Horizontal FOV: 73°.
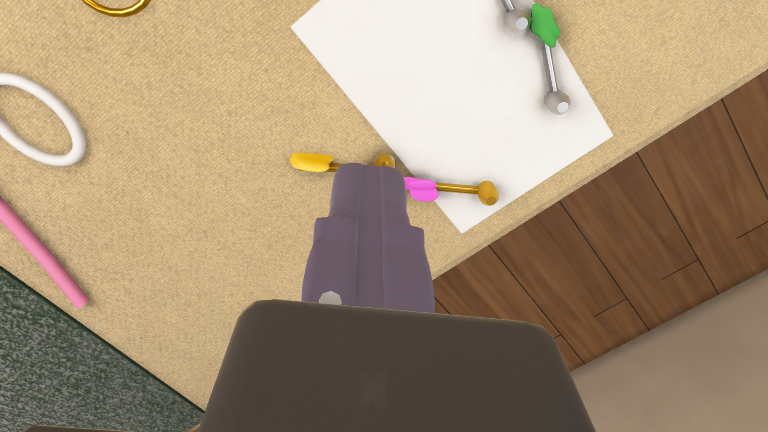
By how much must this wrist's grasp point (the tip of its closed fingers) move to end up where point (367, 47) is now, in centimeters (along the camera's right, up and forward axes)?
(-0.9, 14.1, 29.3)

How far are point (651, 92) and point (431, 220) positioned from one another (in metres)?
0.243

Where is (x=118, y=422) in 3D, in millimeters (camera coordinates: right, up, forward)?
(-349, -271, 683)

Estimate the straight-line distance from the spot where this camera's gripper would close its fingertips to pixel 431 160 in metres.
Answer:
0.354

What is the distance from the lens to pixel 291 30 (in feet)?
1.493

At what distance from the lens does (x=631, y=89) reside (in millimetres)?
488

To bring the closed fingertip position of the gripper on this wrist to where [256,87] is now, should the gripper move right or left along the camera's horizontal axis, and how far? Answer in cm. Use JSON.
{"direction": "left", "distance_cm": 11.2}

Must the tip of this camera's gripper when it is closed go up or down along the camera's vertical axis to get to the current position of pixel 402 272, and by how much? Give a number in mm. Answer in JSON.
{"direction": "down", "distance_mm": 21}

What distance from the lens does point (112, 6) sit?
0.442m

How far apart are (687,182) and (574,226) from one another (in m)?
0.302

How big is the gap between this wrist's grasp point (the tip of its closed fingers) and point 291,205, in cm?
38.1

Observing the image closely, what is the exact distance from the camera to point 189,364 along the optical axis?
0.642 meters

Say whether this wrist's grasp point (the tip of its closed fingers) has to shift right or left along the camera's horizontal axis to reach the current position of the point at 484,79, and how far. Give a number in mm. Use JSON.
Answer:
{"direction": "right", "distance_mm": 98}

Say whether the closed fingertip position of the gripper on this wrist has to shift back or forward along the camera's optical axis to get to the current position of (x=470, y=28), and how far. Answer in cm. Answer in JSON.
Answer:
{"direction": "forward", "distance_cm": 28.8}

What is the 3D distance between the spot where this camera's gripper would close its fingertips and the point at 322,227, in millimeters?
46

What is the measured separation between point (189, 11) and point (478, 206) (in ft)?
1.074

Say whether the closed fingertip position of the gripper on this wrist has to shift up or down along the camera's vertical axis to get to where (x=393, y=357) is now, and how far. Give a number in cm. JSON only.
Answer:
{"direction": "down", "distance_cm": 2.1}

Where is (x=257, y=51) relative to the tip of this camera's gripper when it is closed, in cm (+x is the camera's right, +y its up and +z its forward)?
(-10.8, 13.8, 29.5)

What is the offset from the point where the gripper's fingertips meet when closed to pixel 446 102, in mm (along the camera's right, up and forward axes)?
(64, 98, 319)

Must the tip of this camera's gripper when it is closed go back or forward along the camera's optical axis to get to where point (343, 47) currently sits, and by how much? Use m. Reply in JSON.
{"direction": "forward", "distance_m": 0.293}
